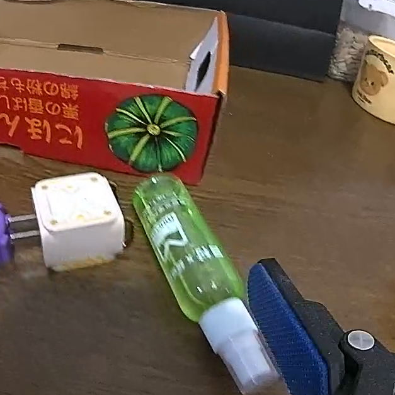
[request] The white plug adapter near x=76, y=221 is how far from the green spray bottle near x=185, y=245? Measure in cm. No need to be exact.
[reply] ~5 cm
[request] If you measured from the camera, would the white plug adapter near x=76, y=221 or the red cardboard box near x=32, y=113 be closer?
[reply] The white plug adapter is closer.
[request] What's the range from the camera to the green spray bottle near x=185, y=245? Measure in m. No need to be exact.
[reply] Close to 0.18 m.
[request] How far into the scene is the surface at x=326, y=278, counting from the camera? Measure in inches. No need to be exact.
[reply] It's roughly 9 in from the lens.
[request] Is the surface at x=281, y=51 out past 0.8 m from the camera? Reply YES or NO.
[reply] NO
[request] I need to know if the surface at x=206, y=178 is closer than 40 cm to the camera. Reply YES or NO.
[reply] YES
